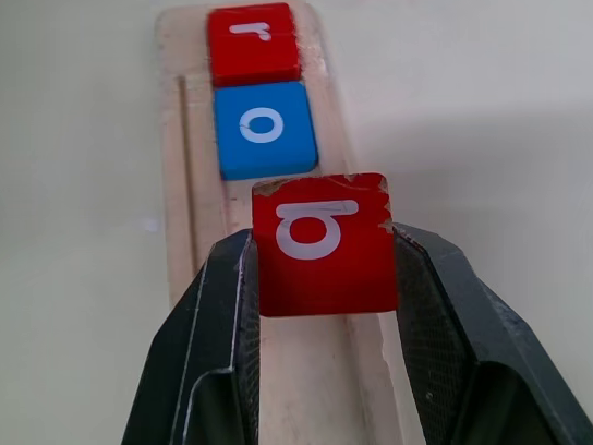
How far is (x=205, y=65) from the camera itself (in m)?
0.16

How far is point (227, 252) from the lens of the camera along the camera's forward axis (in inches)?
3.46

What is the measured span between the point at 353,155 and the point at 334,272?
69mm

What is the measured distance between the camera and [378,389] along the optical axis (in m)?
0.12

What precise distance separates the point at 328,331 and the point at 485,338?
0.07 meters

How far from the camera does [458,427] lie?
0.213 feet

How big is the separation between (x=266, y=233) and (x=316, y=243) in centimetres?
1.1

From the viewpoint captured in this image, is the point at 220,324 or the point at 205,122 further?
the point at 205,122

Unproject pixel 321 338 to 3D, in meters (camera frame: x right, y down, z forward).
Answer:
(0.007, 0.034, 0.129)

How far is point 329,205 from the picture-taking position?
98 millimetres

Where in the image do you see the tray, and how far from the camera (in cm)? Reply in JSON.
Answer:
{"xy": [316, 387], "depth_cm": 12.5}

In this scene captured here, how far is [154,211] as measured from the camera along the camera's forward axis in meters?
0.14

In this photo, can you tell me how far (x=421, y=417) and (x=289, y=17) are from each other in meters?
0.14

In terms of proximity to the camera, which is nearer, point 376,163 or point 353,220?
point 353,220

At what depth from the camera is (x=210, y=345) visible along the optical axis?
0.06 metres

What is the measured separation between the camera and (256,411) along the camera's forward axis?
0.08 metres

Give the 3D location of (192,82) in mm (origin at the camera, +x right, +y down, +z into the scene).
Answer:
(-38, -51, 155)

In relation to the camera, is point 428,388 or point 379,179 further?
point 379,179
